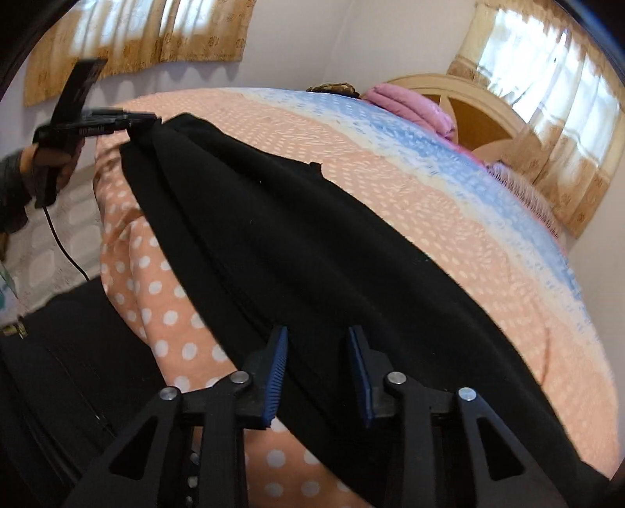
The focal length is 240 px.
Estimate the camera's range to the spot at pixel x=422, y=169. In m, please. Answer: Around 0.461 metres.
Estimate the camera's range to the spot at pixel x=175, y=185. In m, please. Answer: Around 0.178 metres.
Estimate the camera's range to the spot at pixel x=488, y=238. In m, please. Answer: Around 0.323 metres.
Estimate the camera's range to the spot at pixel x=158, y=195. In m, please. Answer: Around 0.181 metres.
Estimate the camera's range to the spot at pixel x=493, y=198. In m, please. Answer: Around 0.590 metres.
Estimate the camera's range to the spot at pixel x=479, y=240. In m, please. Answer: Around 0.301 metres.
